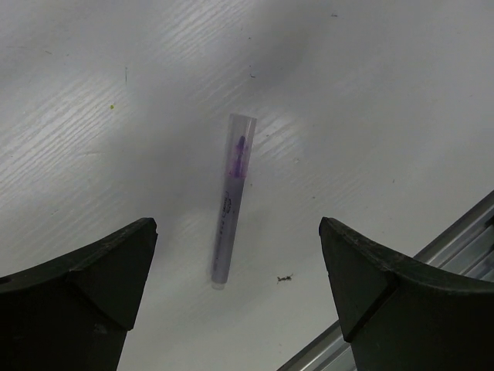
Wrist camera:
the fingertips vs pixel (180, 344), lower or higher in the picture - Higher.
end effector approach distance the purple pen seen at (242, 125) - 7 cm.
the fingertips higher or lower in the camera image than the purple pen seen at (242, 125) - Lower.
